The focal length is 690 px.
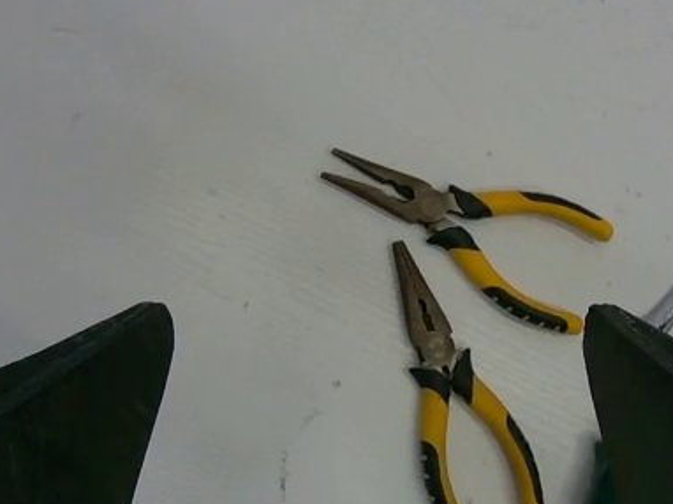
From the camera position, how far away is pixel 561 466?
35.7 centimetres

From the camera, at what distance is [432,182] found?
1.235 feet

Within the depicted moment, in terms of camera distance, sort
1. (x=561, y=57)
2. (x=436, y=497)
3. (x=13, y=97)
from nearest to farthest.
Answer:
(x=436, y=497)
(x=13, y=97)
(x=561, y=57)

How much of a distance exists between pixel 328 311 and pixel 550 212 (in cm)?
13.4

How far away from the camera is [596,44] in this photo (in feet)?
1.327

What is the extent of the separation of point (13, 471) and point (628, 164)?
376mm

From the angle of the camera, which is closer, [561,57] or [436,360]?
[436,360]

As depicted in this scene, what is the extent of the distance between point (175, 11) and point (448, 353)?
233mm

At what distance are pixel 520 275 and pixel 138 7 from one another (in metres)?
0.252

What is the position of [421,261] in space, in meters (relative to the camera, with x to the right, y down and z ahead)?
(0.046, 0.005, 0.367)

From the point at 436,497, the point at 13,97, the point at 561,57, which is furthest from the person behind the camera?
the point at 561,57

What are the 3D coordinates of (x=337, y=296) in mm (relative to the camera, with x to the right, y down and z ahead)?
(1, 23, 360)

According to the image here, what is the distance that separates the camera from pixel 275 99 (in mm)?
375

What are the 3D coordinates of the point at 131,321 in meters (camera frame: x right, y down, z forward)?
(-0.039, 0.013, 0.135)

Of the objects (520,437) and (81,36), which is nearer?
(520,437)

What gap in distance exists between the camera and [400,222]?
14.55 inches

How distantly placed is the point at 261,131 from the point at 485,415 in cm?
18.9

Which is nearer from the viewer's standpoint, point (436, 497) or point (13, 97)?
point (436, 497)

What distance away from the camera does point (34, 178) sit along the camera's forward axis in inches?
13.95

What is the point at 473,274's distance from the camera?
361 mm

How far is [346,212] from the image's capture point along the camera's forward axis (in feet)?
1.208

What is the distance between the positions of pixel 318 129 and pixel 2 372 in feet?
0.926

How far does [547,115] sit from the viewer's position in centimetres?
39.2
